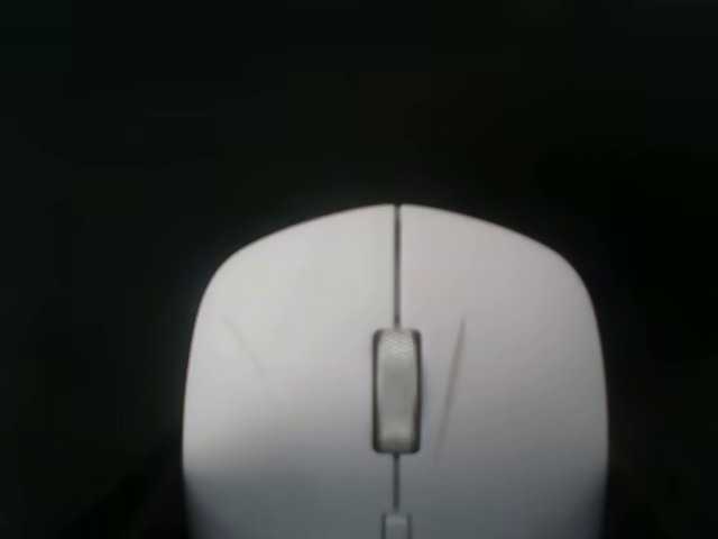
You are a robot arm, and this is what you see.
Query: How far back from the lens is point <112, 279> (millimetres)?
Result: 136 millimetres
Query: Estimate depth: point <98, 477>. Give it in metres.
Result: 0.146 metres
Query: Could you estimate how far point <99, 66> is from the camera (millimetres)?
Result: 127 millimetres
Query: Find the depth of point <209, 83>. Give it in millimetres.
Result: 130 millimetres
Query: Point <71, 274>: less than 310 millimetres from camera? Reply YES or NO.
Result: YES
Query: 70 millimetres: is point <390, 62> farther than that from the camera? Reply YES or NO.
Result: YES
